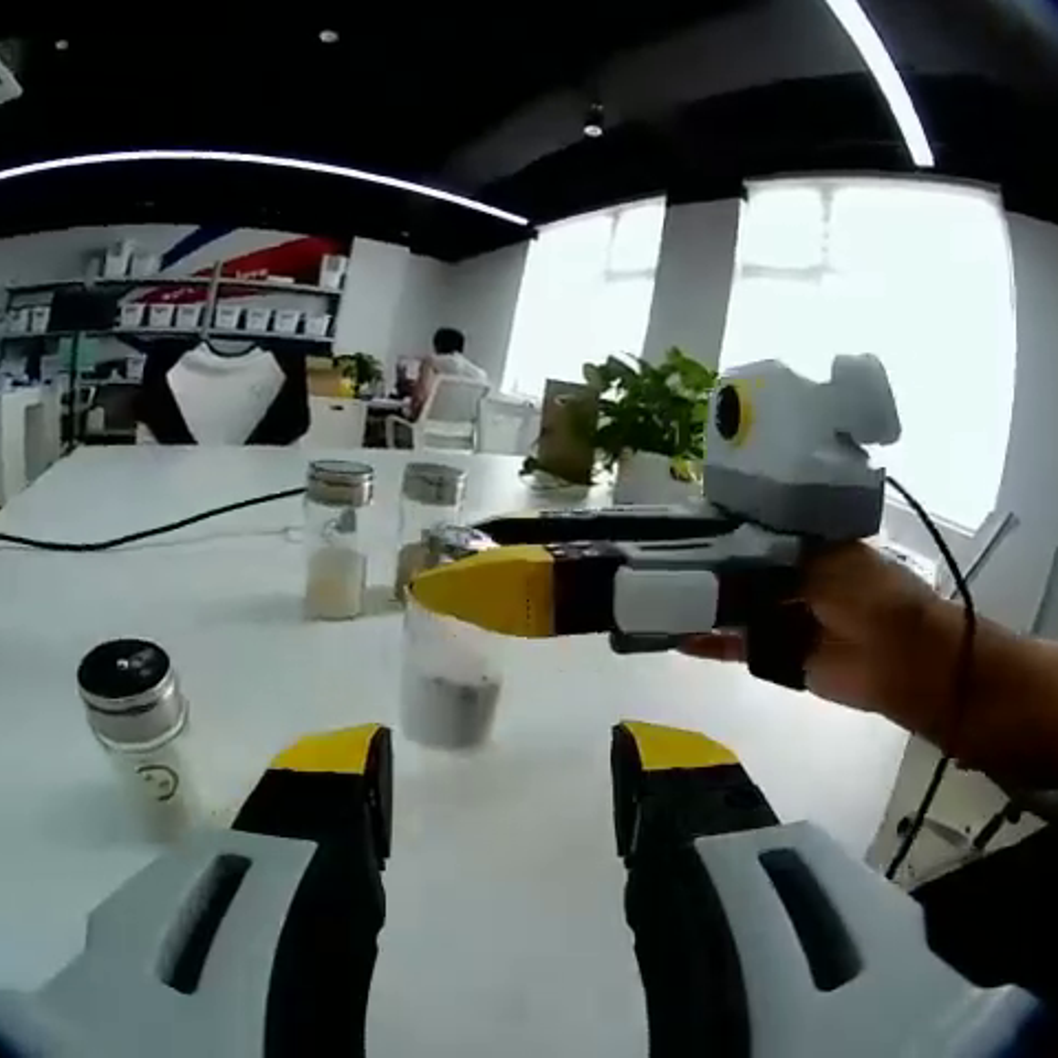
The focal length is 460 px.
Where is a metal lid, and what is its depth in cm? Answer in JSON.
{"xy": [430, 483], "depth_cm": 38.3}
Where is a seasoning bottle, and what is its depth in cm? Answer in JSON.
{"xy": [338, 483], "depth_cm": 33.2}
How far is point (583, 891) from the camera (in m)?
0.16
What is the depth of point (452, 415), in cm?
276.8
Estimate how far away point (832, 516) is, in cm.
13.9
